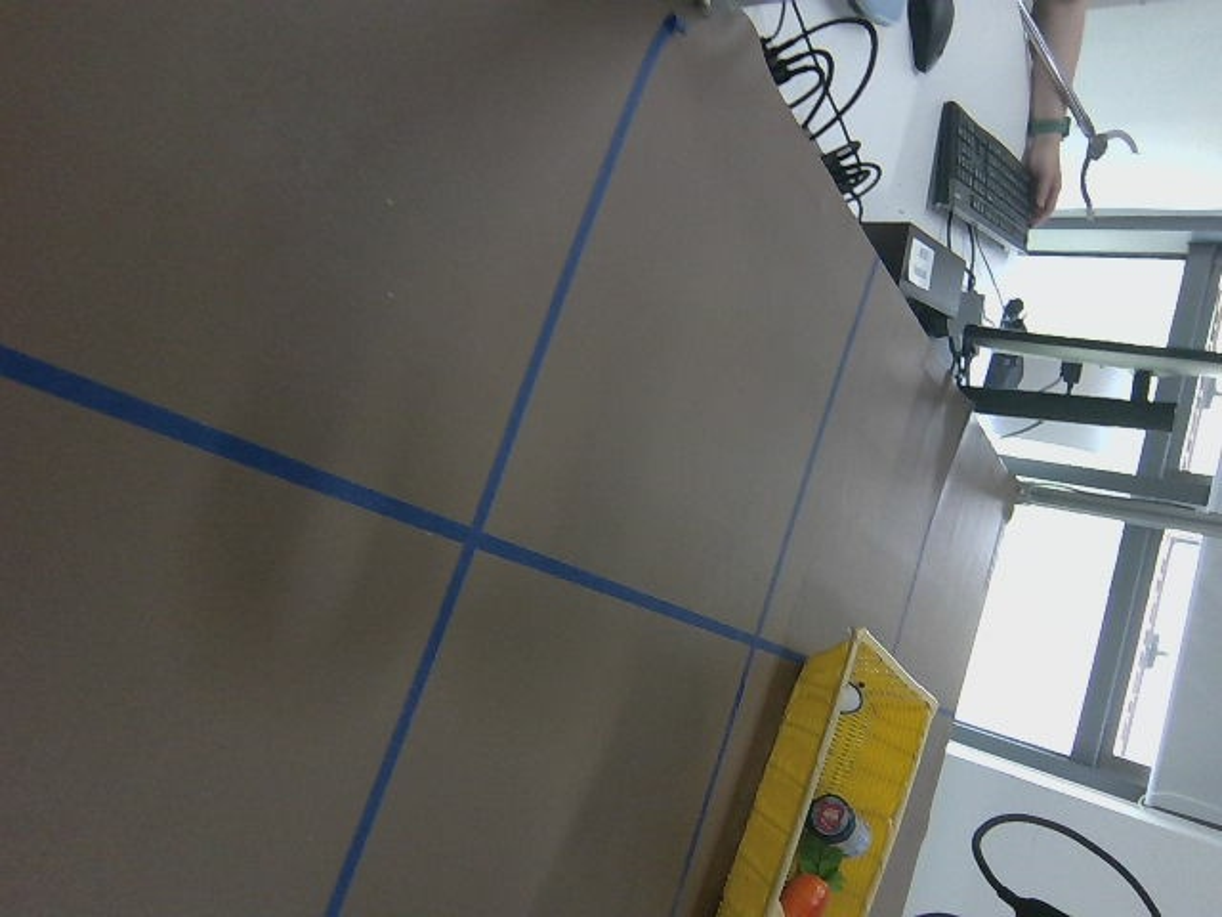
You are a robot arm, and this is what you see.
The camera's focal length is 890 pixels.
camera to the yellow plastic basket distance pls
About 102.6 cm.

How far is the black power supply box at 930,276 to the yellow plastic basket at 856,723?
About 55.0 cm.

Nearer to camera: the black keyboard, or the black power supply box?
The black power supply box.

